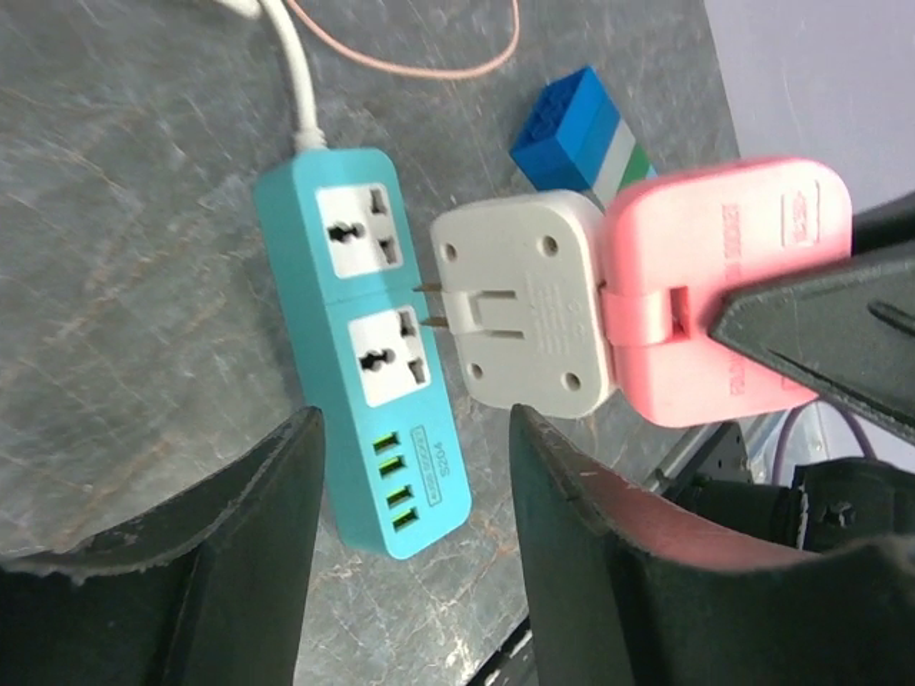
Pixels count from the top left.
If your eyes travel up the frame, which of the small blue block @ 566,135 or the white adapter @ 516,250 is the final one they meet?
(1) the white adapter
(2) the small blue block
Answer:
(2)
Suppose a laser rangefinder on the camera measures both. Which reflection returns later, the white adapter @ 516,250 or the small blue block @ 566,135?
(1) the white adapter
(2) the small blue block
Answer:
(2)
